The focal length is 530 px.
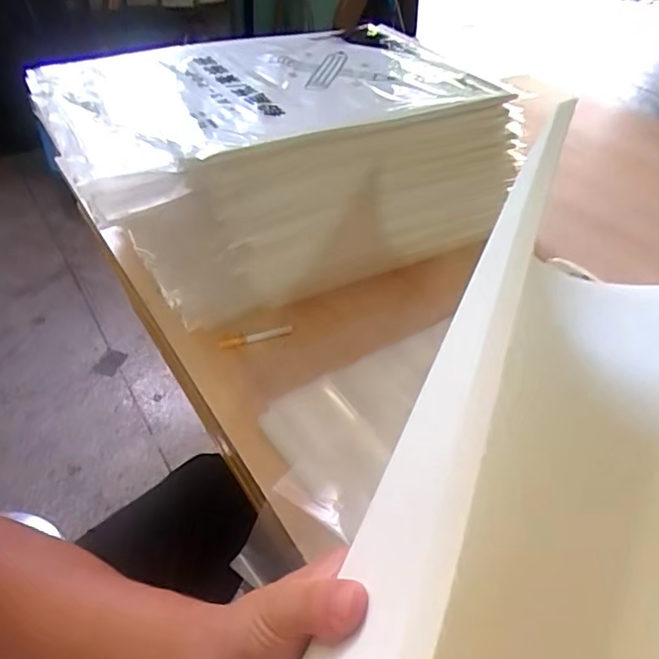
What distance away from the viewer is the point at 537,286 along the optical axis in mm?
356

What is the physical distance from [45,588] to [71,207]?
2011mm

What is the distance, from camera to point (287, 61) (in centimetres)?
65.6

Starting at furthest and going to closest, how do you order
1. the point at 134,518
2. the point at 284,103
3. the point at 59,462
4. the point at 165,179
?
the point at 59,462 > the point at 134,518 > the point at 284,103 > the point at 165,179

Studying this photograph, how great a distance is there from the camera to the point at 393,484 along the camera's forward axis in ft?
0.87

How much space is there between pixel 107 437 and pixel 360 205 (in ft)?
3.62

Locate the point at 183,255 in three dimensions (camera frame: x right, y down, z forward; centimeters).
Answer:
(-14.4, -7.3, 51.8)

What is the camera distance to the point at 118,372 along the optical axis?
1.54m

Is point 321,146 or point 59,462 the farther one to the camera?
point 59,462

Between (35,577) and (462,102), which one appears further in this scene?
(462,102)

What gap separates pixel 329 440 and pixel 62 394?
1.27 meters

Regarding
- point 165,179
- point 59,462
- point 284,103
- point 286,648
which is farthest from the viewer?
point 59,462

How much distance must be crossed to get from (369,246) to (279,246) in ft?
0.42

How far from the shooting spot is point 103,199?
18.70 inches

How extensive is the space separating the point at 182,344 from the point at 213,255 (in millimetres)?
106

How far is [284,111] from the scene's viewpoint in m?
0.55

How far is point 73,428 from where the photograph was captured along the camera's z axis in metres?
1.41

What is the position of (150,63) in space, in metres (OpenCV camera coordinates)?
(-0.218, -0.325, 0.644)

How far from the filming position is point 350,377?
0.56m

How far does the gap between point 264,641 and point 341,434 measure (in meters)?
0.25

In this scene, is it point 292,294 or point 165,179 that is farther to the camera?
point 292,294

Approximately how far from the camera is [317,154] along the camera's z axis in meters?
0.50

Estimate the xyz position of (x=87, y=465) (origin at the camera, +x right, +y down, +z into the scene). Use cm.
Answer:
(-60.3, 34.0, 131.3)
